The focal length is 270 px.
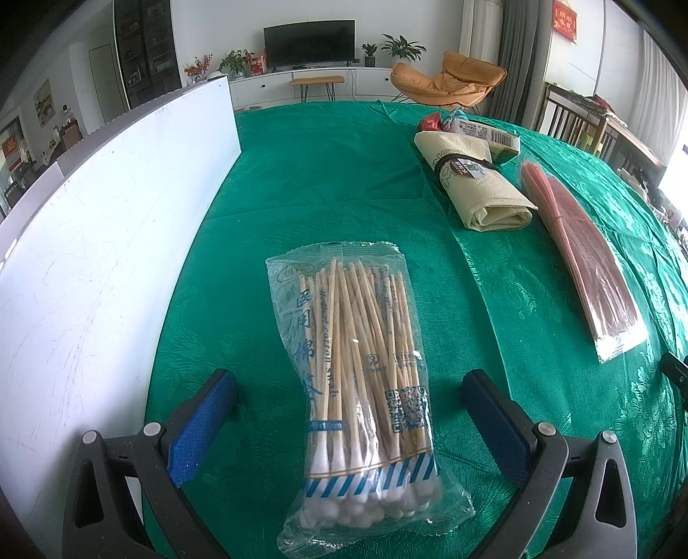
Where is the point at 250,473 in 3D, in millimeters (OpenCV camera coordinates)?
(-41, 75, 88)

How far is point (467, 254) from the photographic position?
0.160 metres

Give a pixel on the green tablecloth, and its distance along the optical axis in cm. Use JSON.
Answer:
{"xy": [327, 181], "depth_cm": 21.2}

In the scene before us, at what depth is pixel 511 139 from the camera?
0.663ft

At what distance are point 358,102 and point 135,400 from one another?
511mm

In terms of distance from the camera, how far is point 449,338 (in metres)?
0.126

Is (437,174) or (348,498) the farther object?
(437,174)

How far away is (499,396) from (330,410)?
0.061 m

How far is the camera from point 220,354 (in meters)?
0.121

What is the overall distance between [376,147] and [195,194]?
0.191 metres

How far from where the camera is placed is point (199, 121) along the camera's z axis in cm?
15.5

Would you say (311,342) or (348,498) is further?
(311,342)

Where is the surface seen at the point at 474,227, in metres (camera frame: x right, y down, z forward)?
(0.092, -0.049, 0.173)

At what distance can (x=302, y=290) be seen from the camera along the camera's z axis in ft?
0.361

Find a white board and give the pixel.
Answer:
(95, 267)

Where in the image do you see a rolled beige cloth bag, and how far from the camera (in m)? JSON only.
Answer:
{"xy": [477, 185], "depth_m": 0.162}

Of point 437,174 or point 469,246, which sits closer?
point 469,246

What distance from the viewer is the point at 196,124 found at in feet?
0.495

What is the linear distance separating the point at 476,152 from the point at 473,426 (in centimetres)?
21.5

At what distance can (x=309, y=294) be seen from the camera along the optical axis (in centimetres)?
10.8
